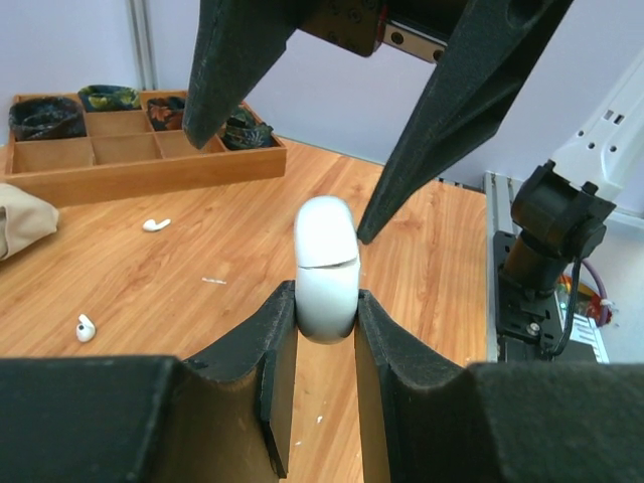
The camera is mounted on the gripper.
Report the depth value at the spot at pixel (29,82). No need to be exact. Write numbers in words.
sixty-two centimetres
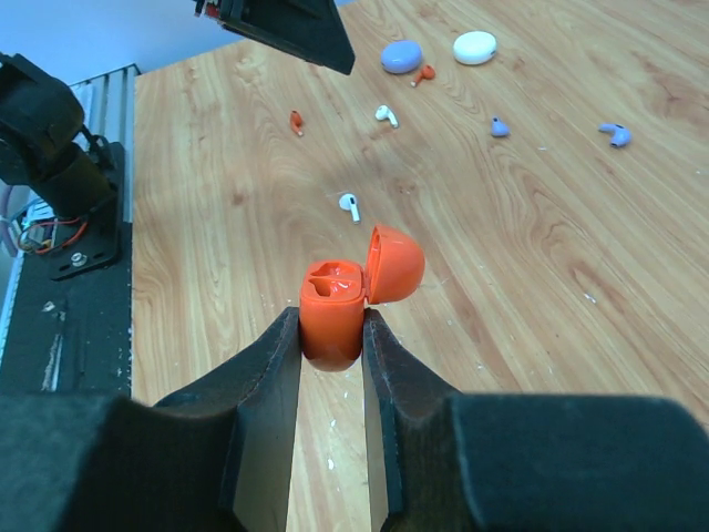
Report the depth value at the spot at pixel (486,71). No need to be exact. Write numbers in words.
fifty centimetres
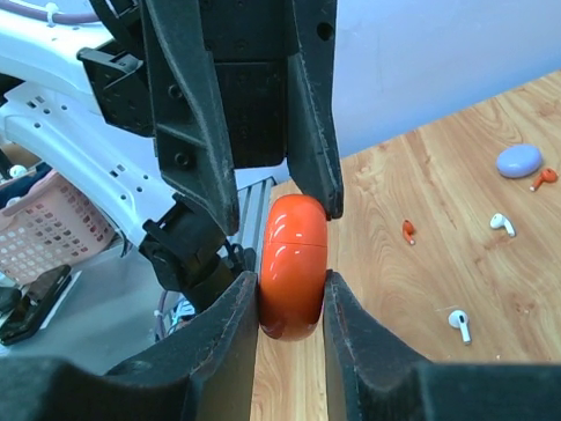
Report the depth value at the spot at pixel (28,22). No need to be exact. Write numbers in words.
thirty-eight centimetres
